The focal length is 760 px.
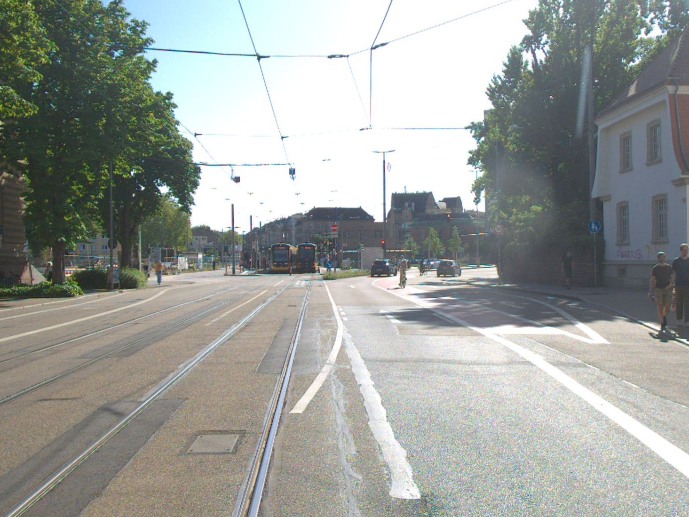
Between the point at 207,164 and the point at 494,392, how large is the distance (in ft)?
105

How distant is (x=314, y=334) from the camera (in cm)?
1581

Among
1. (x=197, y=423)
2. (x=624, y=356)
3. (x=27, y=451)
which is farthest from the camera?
(x=624, y=356)

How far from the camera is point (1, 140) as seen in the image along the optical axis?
31810mm

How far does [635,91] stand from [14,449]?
103 feet

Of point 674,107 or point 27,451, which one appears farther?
point 674,107

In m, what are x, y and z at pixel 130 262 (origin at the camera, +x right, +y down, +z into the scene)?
(-13.97, 0.26, 50.63)

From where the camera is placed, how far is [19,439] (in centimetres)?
686

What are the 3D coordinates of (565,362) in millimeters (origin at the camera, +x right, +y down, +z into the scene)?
(3413, 1536, 11576)

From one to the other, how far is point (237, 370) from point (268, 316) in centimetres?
1013

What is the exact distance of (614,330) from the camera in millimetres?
17015

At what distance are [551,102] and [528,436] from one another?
45662mm

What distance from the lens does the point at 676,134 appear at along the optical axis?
29.2 m

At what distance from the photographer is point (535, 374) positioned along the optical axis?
1042 cm

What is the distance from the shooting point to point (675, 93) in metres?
29.4

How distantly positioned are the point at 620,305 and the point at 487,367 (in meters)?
14.6

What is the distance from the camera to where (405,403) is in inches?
318

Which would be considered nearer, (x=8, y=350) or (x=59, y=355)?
(x=59, y=355)

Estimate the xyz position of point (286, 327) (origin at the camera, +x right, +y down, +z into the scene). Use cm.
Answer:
(-134, 151, 1772)

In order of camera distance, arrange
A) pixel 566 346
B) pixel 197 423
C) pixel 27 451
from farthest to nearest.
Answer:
pixel 566 346, pixel 197 423, pixel 27 451

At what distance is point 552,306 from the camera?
24.2 metres

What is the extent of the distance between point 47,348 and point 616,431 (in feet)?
35.7

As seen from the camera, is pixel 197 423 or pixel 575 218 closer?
pixel 197 423
